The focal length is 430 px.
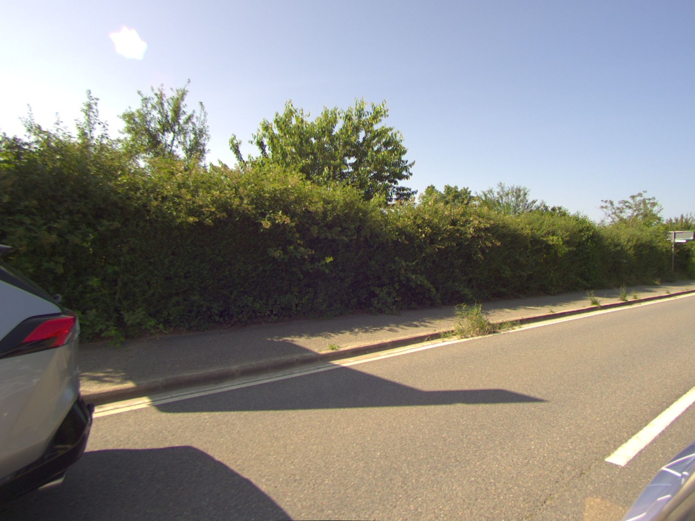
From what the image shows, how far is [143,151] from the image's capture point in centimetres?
1169

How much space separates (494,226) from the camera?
1479 cm

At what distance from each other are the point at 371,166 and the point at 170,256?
8695 mm

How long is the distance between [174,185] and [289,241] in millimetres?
2615

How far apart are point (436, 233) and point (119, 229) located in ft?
27.6

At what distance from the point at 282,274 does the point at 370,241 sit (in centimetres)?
289

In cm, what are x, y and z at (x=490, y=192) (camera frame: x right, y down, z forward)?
(717, -329, 2200)

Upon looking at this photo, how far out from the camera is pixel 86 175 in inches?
291

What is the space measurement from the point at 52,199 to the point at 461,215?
35.4ft

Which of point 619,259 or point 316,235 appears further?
point 619,259

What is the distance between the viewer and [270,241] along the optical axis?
353 inches

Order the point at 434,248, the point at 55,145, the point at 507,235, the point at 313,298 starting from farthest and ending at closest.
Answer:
the point at 507,235 → the point at 434,248 → the point at 313,298 → the point at 55,145

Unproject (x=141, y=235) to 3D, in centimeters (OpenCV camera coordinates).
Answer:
(-360, -42, 739)

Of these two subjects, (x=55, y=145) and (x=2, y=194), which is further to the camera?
(x=55, y=145)

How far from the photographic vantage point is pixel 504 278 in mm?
15342

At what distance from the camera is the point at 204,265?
8090 mm

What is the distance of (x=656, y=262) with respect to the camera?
28.5 metres

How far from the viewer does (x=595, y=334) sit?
901 cm

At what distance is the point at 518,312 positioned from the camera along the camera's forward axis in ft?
38.3

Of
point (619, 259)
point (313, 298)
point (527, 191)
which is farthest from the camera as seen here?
point (619, 259)

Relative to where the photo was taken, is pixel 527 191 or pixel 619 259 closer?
pixel 527 191

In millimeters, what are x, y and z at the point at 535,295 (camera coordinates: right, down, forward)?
(6983, 1230, 16367)

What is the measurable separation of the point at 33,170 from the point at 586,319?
1261 centimetres
